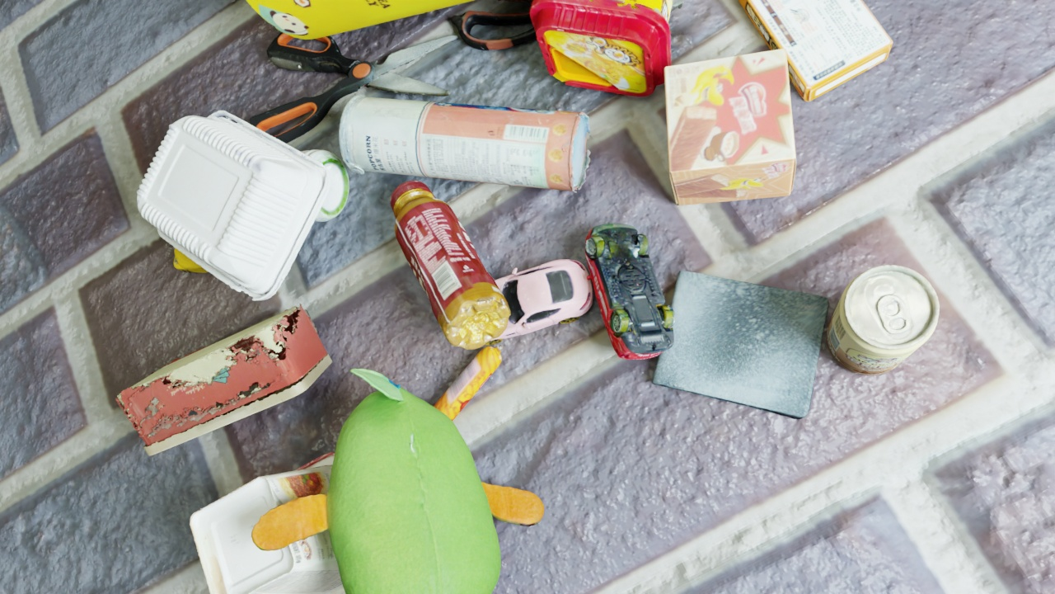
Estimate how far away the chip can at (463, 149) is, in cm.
67.4
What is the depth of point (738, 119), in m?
0.572
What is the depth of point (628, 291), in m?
0.594
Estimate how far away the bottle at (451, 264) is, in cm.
65.3
